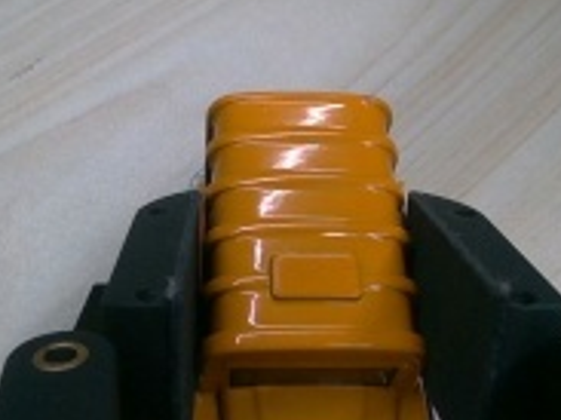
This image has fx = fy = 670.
Prompt: Depth reading at the spot at (x=544, y=127)? Answer in a sentence.
Response: In camera coordinates, the spot at (x=544, y=127) has a depth of 0.163 meters.

Prompt: dist the spot at (x=320, y=255) to the spot at (x=62, y=280)? Answer in a sentence.
Response: Going straight from the spot at (x=320, y=255) to the spot at (x=62, y=280) covers 0.066 meters.

Prompt: I want to know how far the spot at (x=62, y=280) is from the camera. Answer in a sentence.
Response: The z-distance from the camera to the spot at (x=62, y=280) is 0.136 meters.

Prompt: How far is the spot at (x=151, y=93) from where the picture was taken? Answer in a sentence.
Response: The photo places the spot at (x=151, y=93) at a depth of 0.156 meters.

Prompt: Which has the larger depth value, the spot at (x=29, y=96) or the spot at (x=473, y=301)? Answer in a sentence.
Response: Ranking the spot at (x=29, y=96) and the spot at (x=473, y=301) by depth, the farther comes out as the spot at (x=29, y=96).

